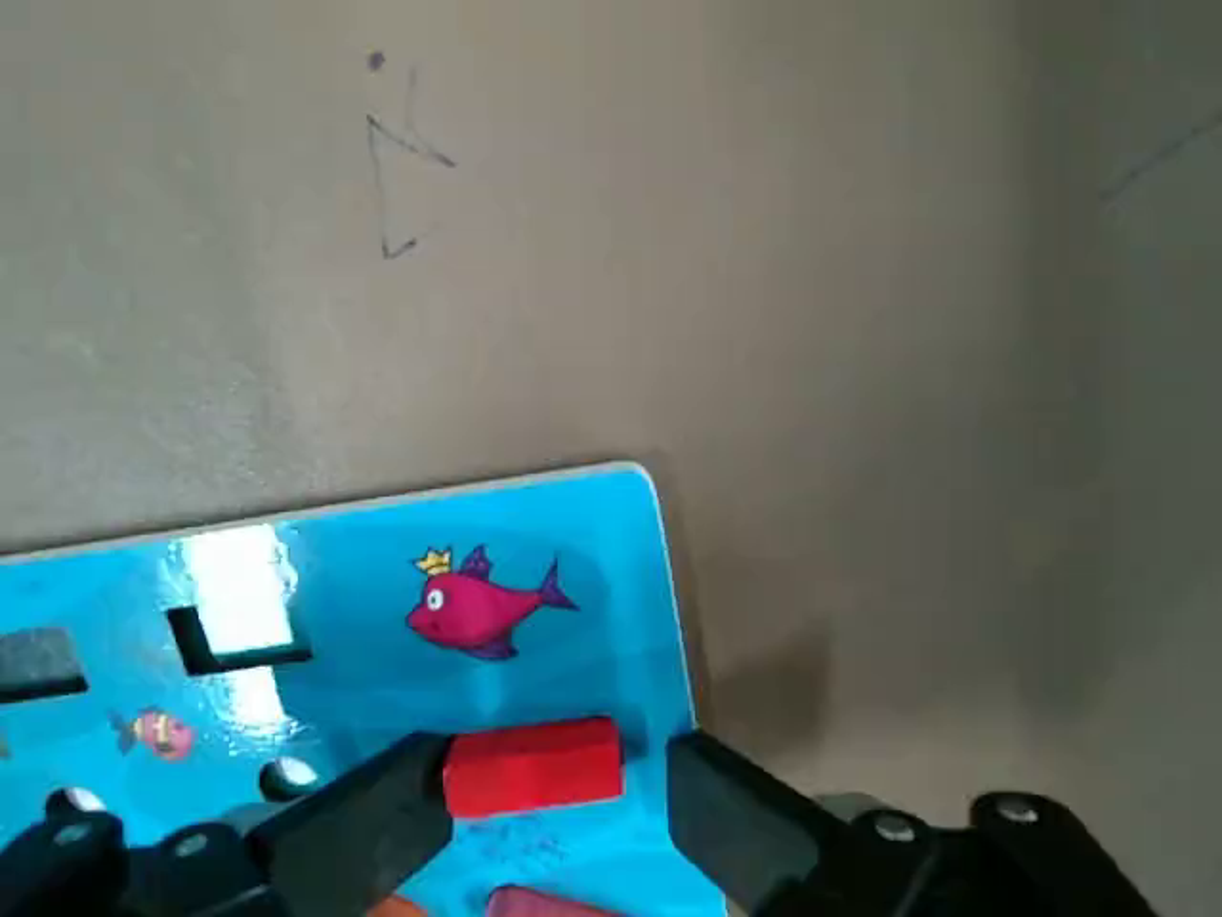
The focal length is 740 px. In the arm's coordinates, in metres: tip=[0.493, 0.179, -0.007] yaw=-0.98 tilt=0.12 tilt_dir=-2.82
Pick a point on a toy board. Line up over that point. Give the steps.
Toy board: pixel (556, 669)
Where the gripper would land: (572, 720)
Gap right in the picture ≈ -0.002 m
Gap up in the picture ≈ 0.018 m
Picture right, in the arm's axes = (cos(yaw), sin(yaw)) = (cos(-0.98), sin(-0.98)) = (0.557, -0.830)
Picture up, in the arm's axes = (-sin(yaw), cos(yaw)) = (0.830, 0.557)
Move = gap right · picture right + gap up · picture up = -0.002 · (0.557, -0.830) + 0.018 · (0.830, 0.557) = (0.014, 0.012) m
Goal = tip + move = (0.493, 0.179) + (0.014, 0.012) = (0.507, 0.191) m
Length of the move = √(0.014² + 0.012²) = 0.018 m
Lined up before moving (within 0.02 m)? 0.018 < 0.02, so yes
